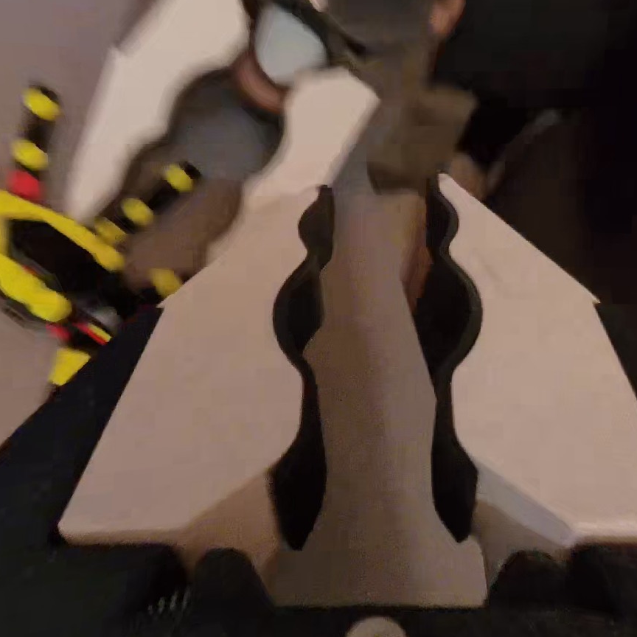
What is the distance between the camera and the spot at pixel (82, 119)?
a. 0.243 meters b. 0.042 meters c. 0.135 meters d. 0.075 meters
a
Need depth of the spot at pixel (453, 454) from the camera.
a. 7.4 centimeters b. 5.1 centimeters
a
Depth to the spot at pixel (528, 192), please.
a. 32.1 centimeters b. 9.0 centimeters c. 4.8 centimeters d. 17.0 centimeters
a
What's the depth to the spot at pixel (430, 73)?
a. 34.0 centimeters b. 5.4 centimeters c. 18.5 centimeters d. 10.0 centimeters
a
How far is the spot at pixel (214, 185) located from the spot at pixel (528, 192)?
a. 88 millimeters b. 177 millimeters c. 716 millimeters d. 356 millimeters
b
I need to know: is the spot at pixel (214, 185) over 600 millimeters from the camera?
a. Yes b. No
b
